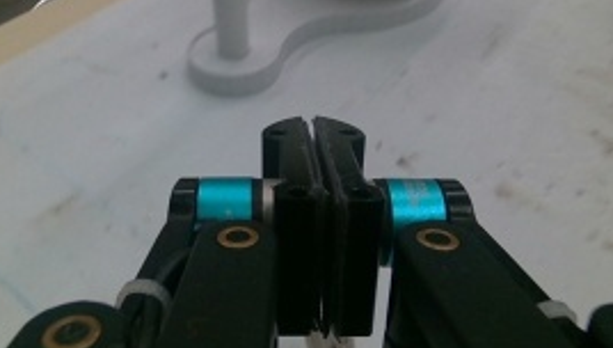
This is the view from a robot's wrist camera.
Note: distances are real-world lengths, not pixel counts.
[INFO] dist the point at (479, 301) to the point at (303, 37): 28.7 cm
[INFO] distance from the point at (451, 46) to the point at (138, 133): 21.2 cm
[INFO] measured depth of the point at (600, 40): 35.3 cm
